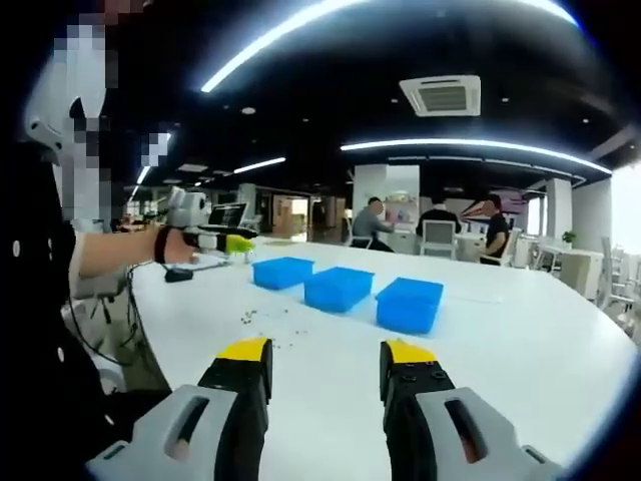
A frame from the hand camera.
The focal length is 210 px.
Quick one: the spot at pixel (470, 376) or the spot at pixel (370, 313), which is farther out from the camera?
the spot at pixel (370, 313)
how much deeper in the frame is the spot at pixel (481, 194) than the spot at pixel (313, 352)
around 353.1 centimeters
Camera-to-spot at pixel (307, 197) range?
around 458.9 centimeters
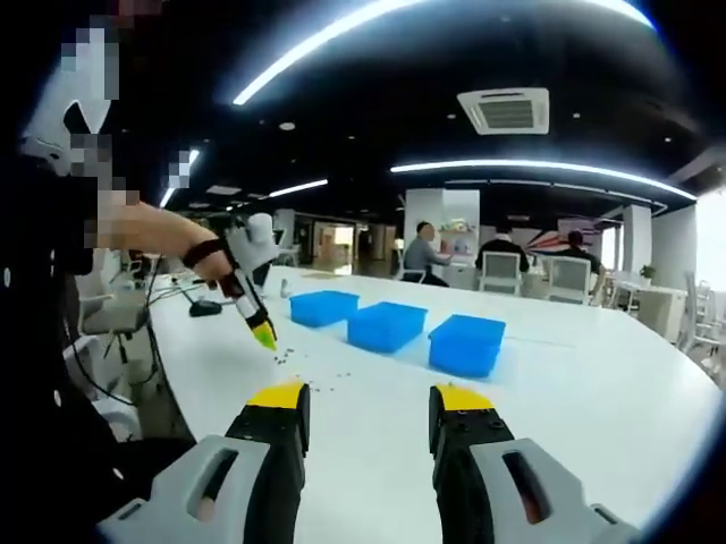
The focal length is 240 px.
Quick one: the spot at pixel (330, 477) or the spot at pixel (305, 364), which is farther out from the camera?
the spot at pixel (305, 364)
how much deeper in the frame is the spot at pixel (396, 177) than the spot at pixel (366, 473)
around 425.5 centimeters
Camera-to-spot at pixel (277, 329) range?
around 50.1 centimeters
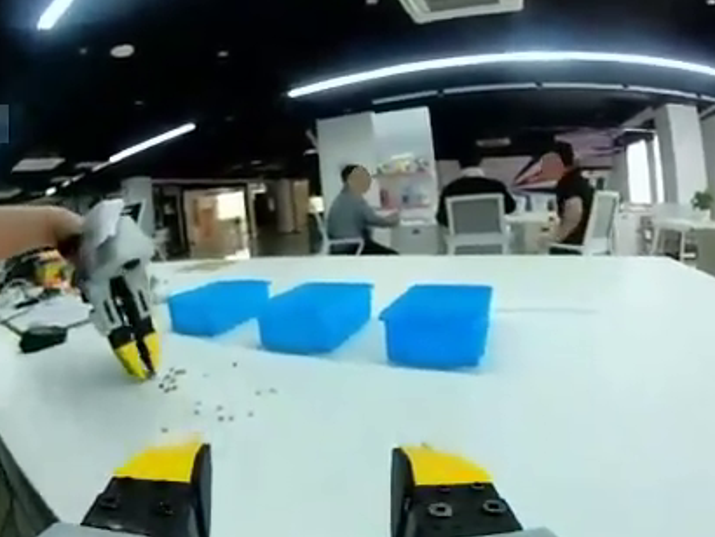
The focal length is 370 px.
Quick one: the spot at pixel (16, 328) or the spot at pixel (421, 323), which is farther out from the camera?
the spot at pixel (16, 328)
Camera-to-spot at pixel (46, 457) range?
around 19.2 centimeters
